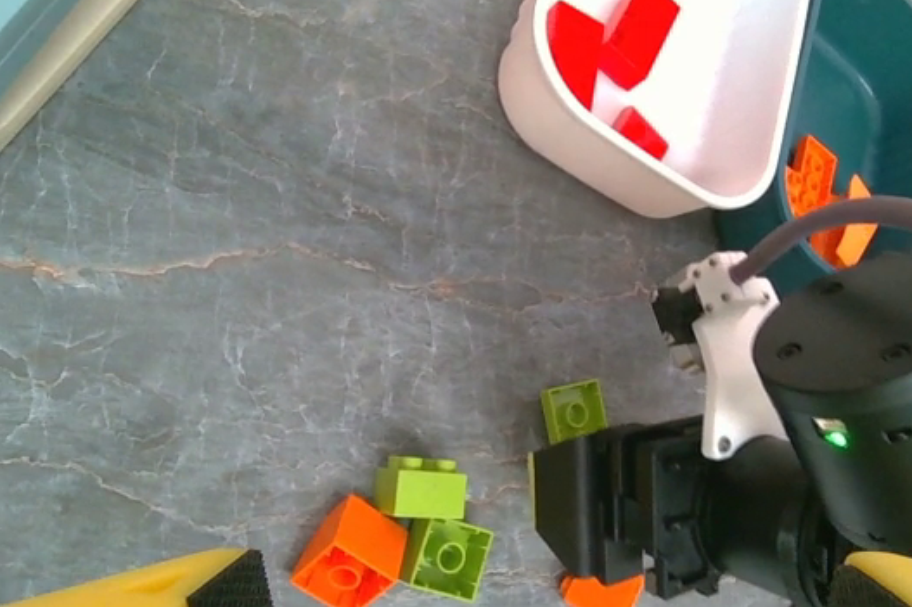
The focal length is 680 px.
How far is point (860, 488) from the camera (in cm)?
17.0
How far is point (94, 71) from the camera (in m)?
0.27
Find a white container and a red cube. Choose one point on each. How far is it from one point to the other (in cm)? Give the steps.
White container: pixel (715, 92), depth ≈ 44.8 cm
Red cube: pixel (642, 19), depth ≈ 40.1 cm
Gap across the image ≈ 6.1 cm
Depth gap = 44.8 − 40.1 = 4.7 cm
Total distance = √(gap across the image² + depth gap²) = √(6.1² + 4.7²) = 7.7 cm
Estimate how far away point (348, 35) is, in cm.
33.1
